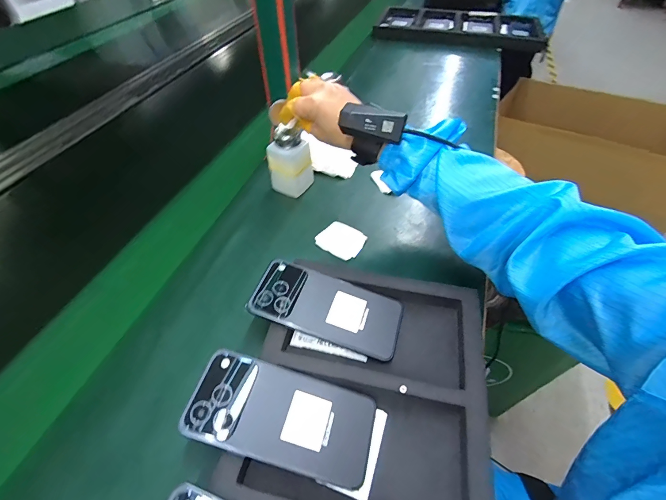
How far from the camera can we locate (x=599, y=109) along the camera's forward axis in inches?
44.22

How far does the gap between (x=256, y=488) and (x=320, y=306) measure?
0.563 ft

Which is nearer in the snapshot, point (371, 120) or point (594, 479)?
point (594, 479)

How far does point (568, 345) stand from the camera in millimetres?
321

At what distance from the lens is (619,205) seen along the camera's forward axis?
3.509ft

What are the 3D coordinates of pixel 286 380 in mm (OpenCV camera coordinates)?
(-44, 124, 325)

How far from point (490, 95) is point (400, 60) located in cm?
41.3

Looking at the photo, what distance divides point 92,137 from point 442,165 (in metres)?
0.682

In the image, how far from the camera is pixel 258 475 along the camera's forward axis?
0.284 m

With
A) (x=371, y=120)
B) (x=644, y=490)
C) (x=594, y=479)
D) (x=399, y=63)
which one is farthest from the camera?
(x=399, y=63)

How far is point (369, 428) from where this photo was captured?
310mm

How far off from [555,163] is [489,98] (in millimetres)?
473

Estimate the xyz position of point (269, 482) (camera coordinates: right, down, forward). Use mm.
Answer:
(-52, 190, 281)

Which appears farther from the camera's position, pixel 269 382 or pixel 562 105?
pixel 562 105

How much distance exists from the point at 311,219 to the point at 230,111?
82.8 centimetres

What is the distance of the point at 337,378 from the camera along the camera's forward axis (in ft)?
1.081

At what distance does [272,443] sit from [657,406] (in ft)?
0.869

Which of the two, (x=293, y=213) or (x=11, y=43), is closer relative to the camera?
(x=293, y=213)

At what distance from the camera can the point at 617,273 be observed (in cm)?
25.1

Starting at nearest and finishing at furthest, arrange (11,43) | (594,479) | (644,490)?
(644,490) < (594,479) < (11,43)

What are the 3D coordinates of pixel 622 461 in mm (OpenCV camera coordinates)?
(194, 142, 231)

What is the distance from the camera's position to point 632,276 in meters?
0.243

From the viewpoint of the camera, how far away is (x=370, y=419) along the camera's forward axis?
1.033ft
